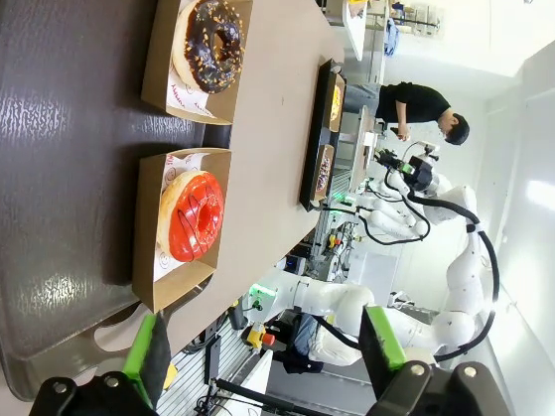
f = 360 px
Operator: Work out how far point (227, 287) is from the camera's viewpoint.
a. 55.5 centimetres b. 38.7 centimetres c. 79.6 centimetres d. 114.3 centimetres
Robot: a
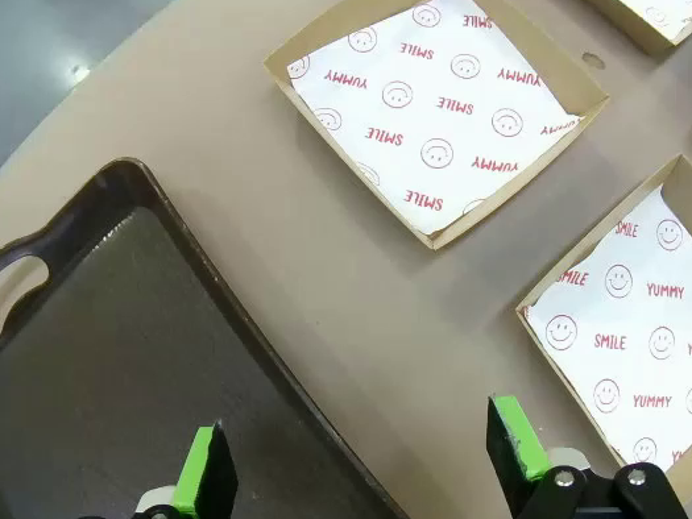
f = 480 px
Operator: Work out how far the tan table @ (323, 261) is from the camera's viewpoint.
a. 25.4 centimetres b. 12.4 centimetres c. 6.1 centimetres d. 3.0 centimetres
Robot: a
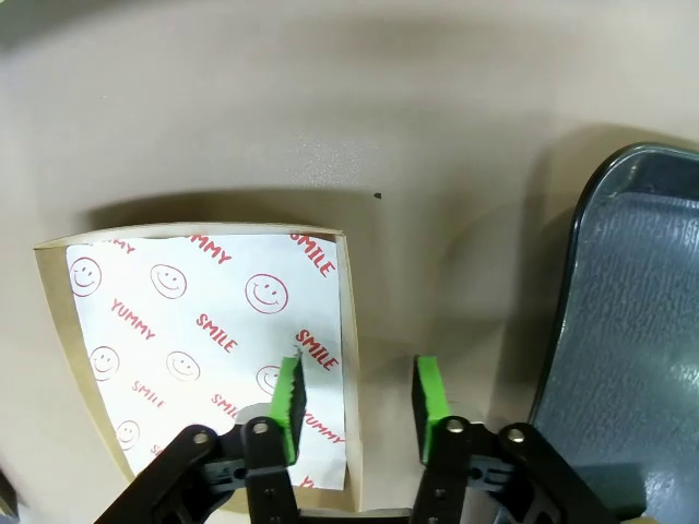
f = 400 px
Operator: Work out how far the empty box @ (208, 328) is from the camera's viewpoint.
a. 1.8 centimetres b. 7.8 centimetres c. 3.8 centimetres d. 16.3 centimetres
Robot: d
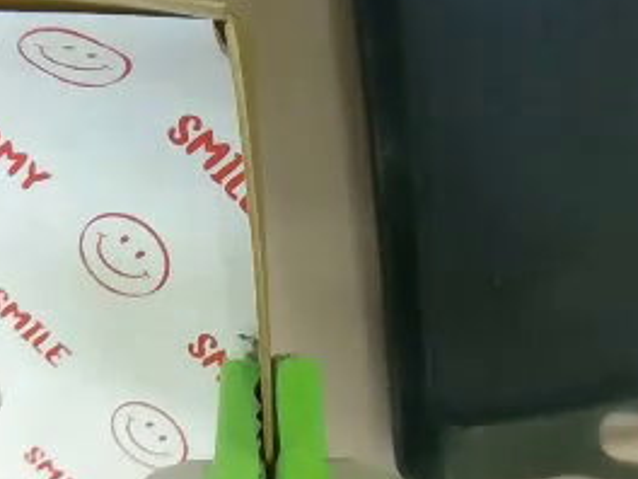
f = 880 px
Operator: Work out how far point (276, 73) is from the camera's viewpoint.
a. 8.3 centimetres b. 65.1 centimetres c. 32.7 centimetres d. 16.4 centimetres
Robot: c
